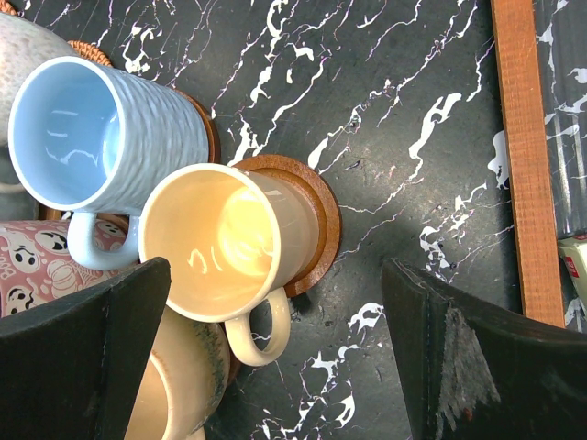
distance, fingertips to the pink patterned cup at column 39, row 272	0.158 m.
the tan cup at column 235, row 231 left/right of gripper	Left.
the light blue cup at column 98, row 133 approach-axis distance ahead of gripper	0.143 m.
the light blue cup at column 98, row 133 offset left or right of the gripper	Left by 0.136 m.
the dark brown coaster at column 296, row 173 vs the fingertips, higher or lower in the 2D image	Higher.
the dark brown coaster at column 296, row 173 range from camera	0.263 m.
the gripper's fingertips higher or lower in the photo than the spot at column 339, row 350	Higher.
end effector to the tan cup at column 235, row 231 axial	0.059 m.
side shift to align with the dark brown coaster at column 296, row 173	Right by 0.012 m.
